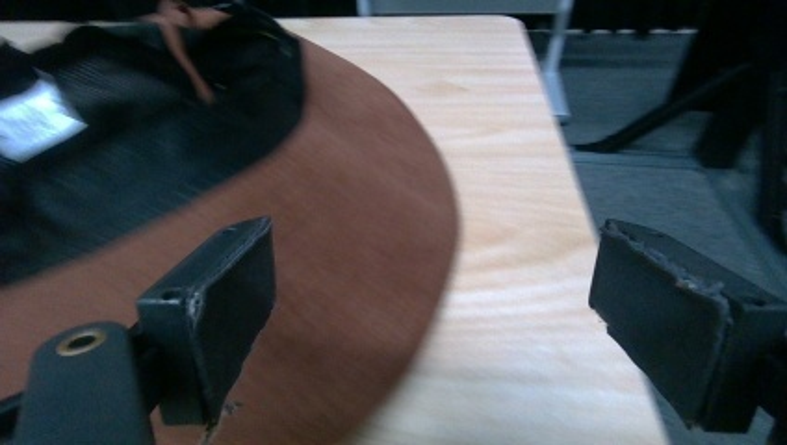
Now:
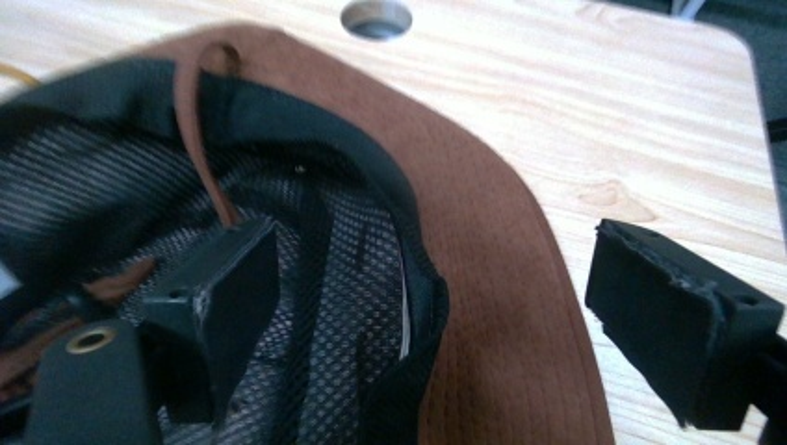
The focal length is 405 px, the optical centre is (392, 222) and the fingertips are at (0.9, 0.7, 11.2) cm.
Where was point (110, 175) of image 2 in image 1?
[127, 86]
